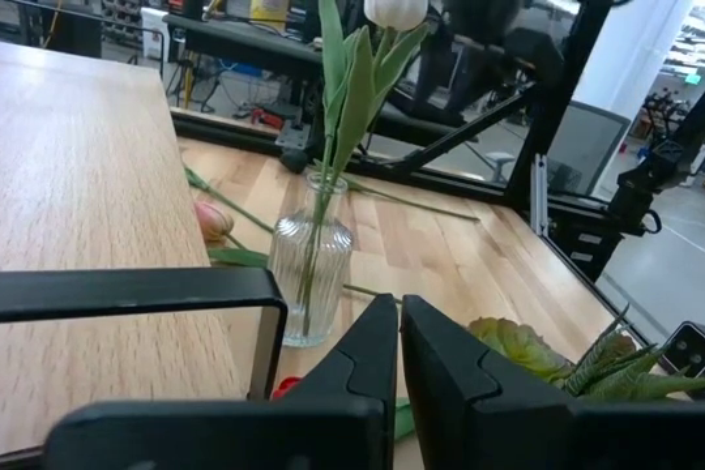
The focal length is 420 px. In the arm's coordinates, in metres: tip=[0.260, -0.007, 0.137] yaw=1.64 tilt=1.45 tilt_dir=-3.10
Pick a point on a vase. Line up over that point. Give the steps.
Vase: at (310, 256)
Where the gripper would land: (381, 365)
Offset right in the image ≈ -0.027 m
Offset up in the image ≈ 0.191 m
Image right, in the arm's axes = (cos(yaw), sin(yaw)) = (cos(1.64), sin(1.64)) = (-0.069, 0.998)
Image up, in the arm's axes = (-sin(yaw), cos(yaw)) = (-0.998, -0.069)
Move = offset right * image right + offset up * image up = -0.027 * (-0.069, 0.998) + 0.191 * (-0.998, -0.069) = (-0.189, -0.040) m
Target = tip + move = (0.260, -0.007) + (-0.189, -0.040) = (0.071, -0.047) m
Length of the move = sqrt((-0.189)^2 + (-0.040)^2) = 0.193 m
Lined up already (within 0.02 m)? 0.193 >= 0.02, so no
